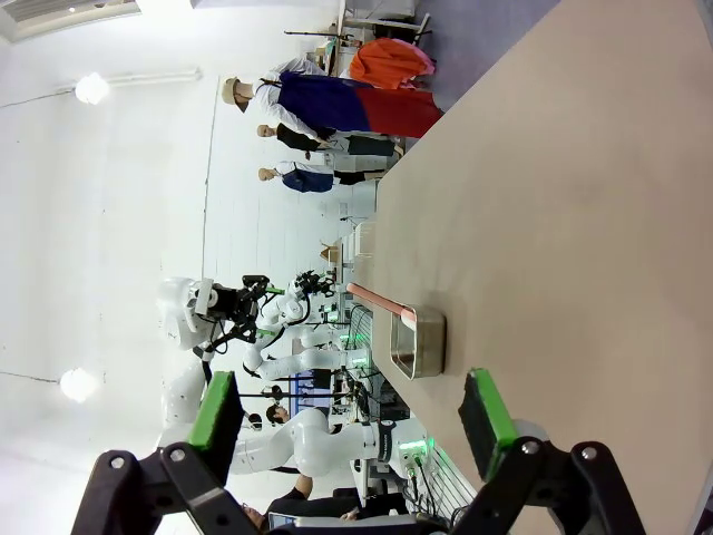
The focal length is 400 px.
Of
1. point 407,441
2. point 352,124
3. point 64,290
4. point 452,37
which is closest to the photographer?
point 407,441

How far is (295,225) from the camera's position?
15.589 ft

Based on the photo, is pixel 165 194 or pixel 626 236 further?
pixel 165 194

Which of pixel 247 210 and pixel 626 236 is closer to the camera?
pixel 626 236

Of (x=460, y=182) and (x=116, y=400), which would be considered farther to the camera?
(x=116, y=400)

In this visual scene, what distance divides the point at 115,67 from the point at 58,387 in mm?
3985

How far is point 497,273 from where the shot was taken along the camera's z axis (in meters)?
0.500

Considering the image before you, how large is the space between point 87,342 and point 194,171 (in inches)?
93.98

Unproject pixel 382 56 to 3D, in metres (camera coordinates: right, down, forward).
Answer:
(0.193, -1.753, 2.944)

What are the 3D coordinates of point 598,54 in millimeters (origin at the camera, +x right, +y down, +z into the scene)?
(218, -199, 283)

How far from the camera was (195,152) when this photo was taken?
4368 mm

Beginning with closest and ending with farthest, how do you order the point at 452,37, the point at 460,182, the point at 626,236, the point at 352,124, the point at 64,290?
1. the point at 626,236
2. the point at 460,182
3. the point at 352,124
4. the point at 452,37
5. the point at 64,290

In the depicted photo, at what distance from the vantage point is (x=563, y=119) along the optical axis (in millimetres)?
352

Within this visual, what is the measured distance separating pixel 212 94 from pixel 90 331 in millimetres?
3208

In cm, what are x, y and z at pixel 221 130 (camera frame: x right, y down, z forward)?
(-165.4, -170.8, 446.0)

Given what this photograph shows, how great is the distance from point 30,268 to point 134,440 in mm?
2418

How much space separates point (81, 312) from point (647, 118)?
16.555 ft

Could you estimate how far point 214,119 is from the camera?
4444 millimetres

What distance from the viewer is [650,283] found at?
0.810 ft

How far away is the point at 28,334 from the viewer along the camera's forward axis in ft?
11.949

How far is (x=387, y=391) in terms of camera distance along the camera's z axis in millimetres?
2209

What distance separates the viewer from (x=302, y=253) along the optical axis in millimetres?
4786

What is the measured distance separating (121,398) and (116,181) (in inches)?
99.97
